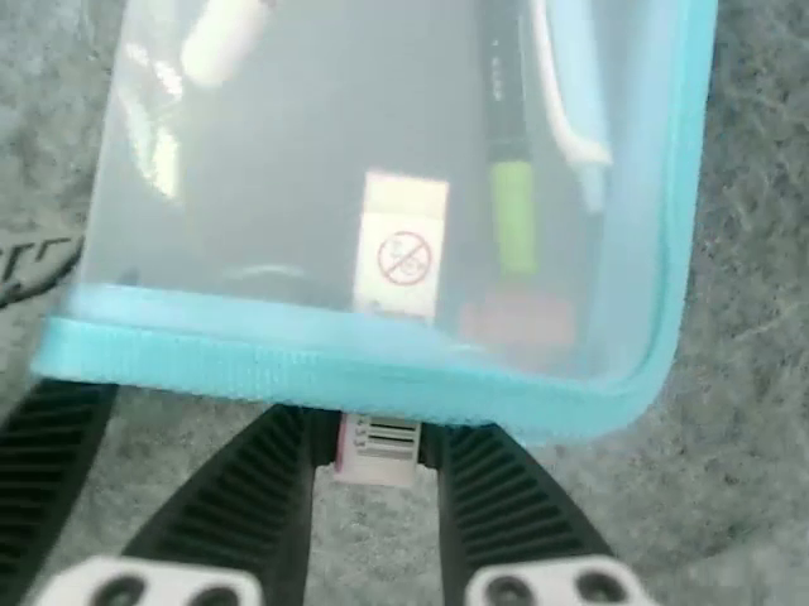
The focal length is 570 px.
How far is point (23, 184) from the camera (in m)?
0.195
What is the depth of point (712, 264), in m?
0.204
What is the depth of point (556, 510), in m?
0.090
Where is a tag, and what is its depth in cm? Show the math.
Location: (378, 445)
Endpoints: (337, 447), (417, 456)
Size in the image = √((417 - 337)² + (456 - 447)²) = 81 px
Real size ≈ 1.7 cm
Depth = focal length × real size / size in the image = 570 × 1.7 / 81 = 12.0 cm
